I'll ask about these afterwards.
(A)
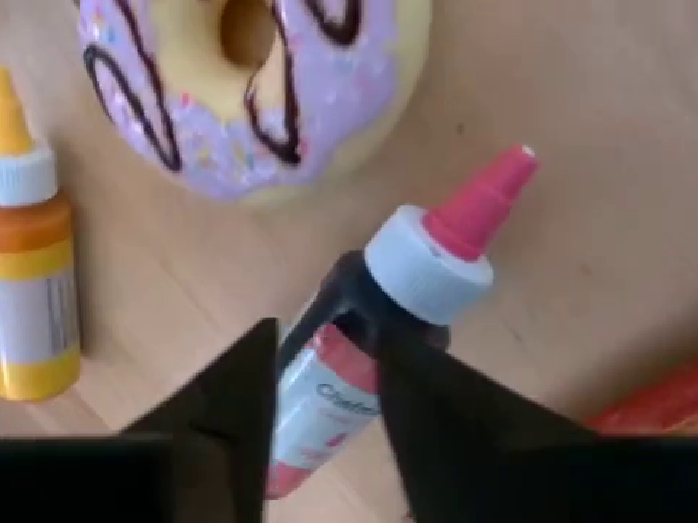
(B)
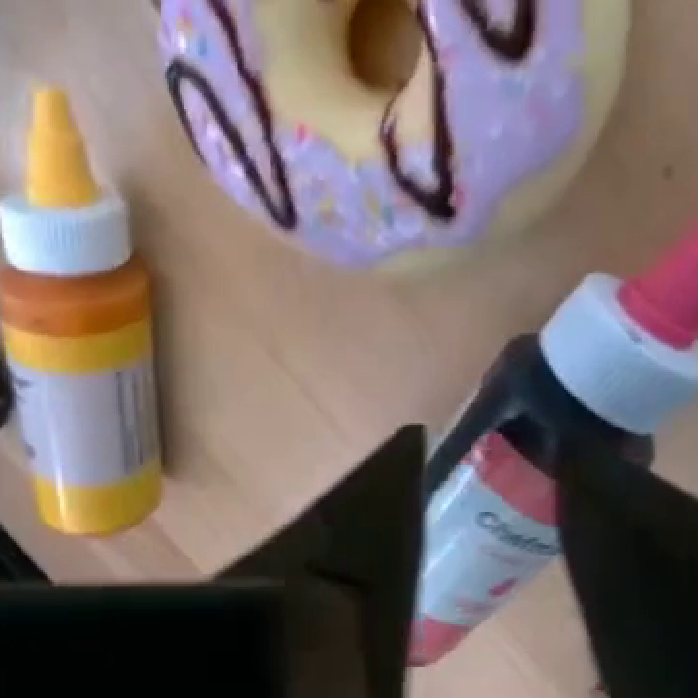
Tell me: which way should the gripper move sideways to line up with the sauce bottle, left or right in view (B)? left
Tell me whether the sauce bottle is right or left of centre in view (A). left
